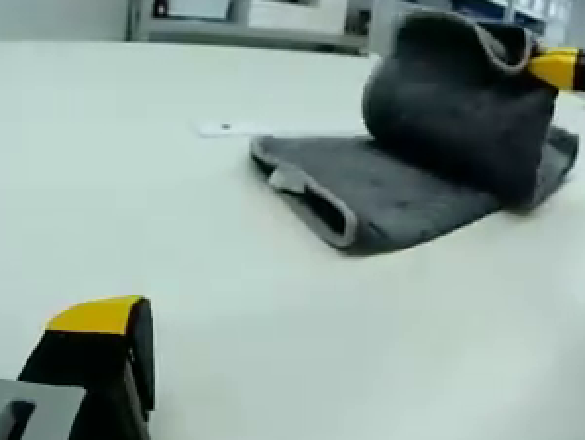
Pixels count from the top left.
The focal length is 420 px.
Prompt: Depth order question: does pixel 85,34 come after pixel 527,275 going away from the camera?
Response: Yes

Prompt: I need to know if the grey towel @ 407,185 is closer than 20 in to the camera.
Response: Yes

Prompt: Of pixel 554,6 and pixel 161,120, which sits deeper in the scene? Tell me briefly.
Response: That's pixel 554,6.

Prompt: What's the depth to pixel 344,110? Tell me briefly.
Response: 21.8 in or so.

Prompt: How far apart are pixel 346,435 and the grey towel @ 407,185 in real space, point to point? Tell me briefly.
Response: ~8.2 in

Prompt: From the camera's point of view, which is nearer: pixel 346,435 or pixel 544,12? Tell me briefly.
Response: Pixel 346,435, it seems.

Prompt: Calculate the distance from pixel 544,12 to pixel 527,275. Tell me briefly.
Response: They're about 177.2 in apart.

